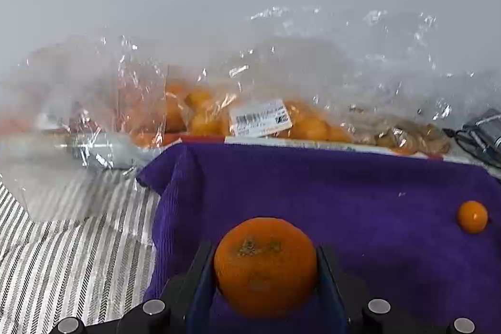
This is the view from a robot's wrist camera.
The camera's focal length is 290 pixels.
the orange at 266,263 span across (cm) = 3.7
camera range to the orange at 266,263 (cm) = 9.9
